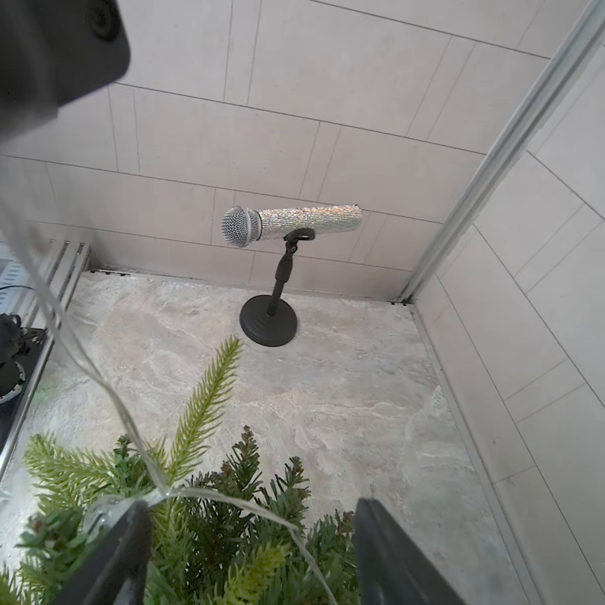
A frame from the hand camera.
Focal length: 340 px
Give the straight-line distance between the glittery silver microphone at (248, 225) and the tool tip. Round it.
16 in
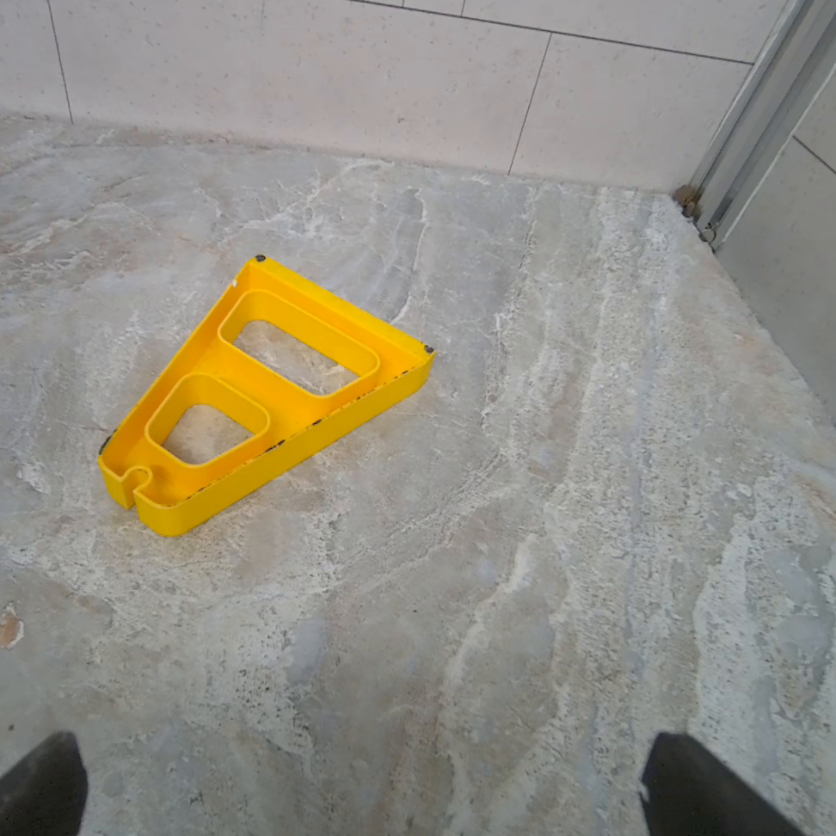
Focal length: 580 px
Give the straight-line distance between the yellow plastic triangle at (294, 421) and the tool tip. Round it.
6 in
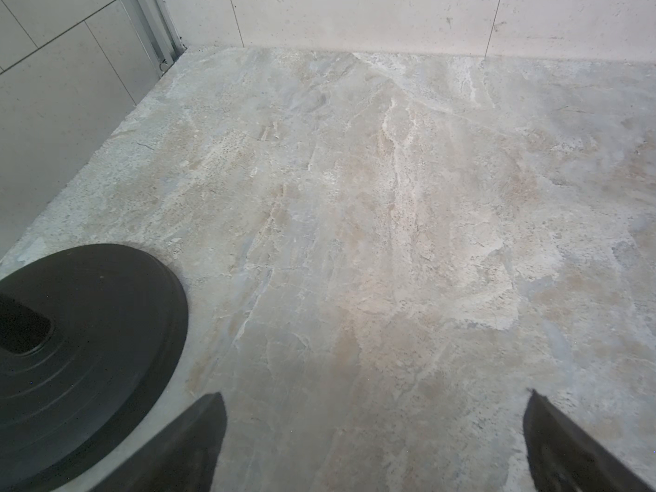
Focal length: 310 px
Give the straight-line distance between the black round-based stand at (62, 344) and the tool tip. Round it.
6 in
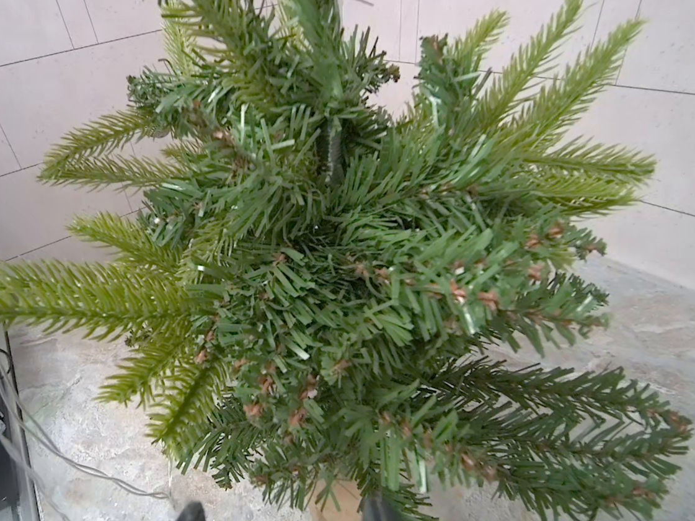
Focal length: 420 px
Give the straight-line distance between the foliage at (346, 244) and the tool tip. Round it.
4 in
